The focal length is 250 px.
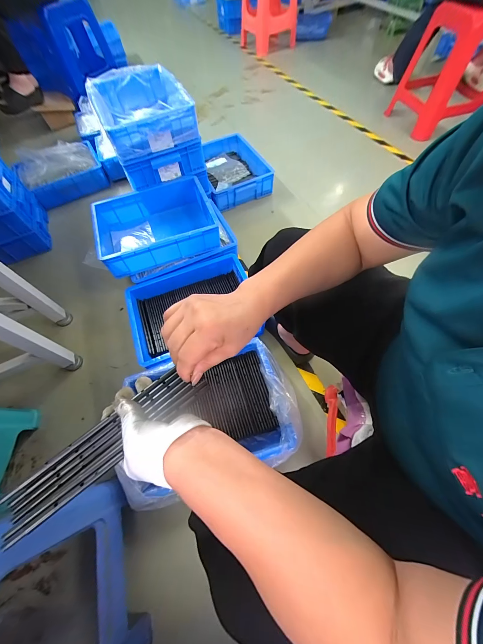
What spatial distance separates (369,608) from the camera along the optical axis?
0.170 m

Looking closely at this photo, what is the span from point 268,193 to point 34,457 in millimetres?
1372

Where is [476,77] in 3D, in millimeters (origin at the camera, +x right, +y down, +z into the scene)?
(1119, -1164, 1187)

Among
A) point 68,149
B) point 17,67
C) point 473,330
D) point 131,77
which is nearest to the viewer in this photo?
point 473,330

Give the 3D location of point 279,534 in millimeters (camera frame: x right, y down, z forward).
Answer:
(29, 165, 193)

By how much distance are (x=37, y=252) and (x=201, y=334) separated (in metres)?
1.342

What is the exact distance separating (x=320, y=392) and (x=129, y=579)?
26.08 inches

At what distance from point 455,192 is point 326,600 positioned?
313mm

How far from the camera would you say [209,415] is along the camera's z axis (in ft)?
2.268

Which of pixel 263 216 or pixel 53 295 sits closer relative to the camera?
pixel 53 295

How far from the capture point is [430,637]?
15.4 cm

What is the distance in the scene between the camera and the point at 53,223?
127.9 cm

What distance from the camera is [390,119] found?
1472 millimetres

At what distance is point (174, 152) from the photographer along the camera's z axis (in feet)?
3.135

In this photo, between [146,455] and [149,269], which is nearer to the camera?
[146,455]

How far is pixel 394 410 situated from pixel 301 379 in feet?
1.454

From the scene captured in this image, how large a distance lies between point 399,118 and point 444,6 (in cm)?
48.7

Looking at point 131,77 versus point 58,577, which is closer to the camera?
point 58,577

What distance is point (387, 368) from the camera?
1.280 feet

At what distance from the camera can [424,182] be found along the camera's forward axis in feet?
0.774

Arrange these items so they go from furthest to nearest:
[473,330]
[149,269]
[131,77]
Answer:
1. [131,77]
2. [149,269]
3. [473,330]

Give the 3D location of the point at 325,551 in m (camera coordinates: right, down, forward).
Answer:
(0.064, 0.175, 0.190)

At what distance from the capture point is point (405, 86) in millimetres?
1323
